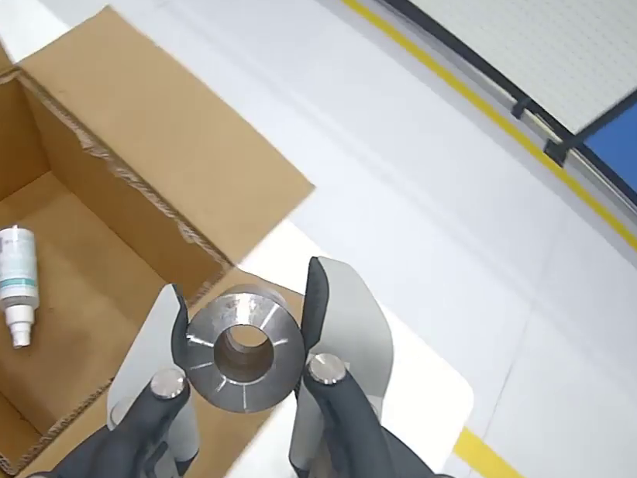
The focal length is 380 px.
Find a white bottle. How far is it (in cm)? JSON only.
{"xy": [12, 244], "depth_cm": 39.9}
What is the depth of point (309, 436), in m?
0.09
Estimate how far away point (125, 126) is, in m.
0.35
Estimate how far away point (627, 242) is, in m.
1.85
